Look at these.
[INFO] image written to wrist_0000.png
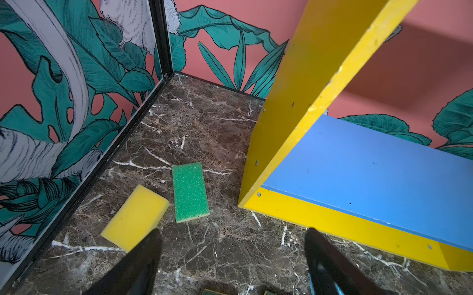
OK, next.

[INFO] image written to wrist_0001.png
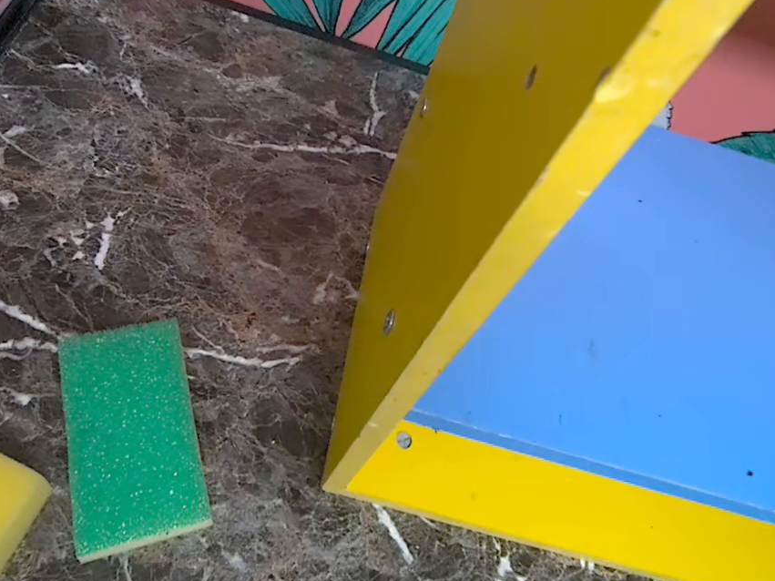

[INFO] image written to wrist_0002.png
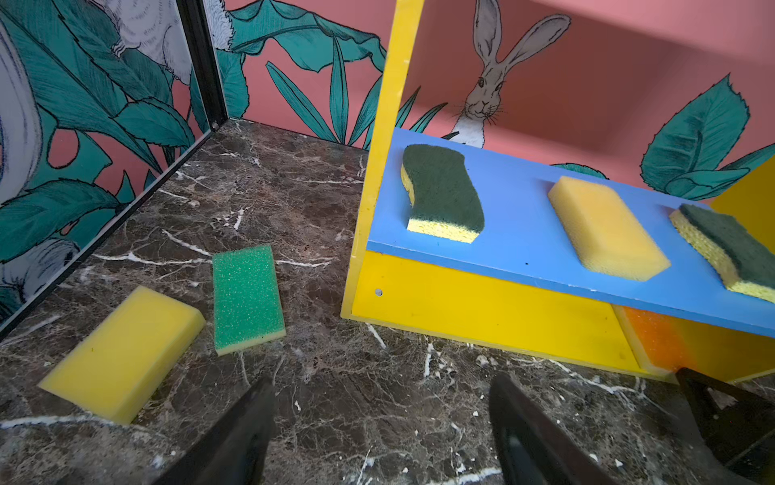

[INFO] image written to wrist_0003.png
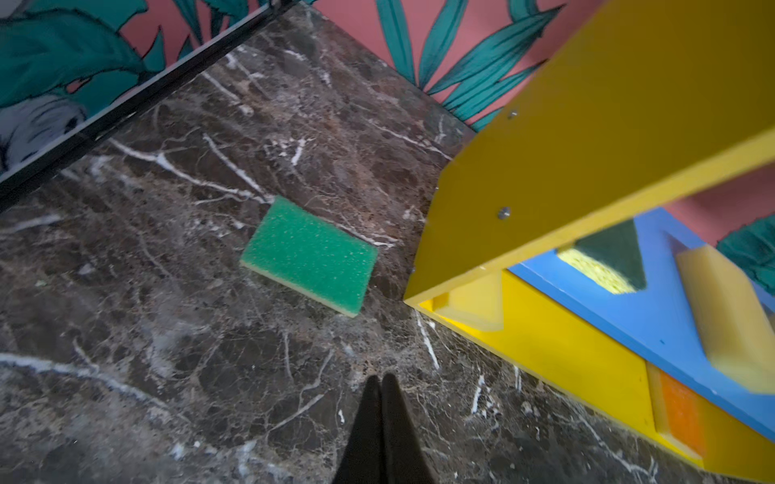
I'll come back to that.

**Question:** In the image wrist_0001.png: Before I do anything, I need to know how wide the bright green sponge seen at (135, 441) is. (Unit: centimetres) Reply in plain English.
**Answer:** The bright green sponge seen at (135, 441): about 6.7 cm.

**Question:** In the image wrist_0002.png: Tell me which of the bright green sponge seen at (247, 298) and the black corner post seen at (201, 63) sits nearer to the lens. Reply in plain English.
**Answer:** Going with the bright green sponge.

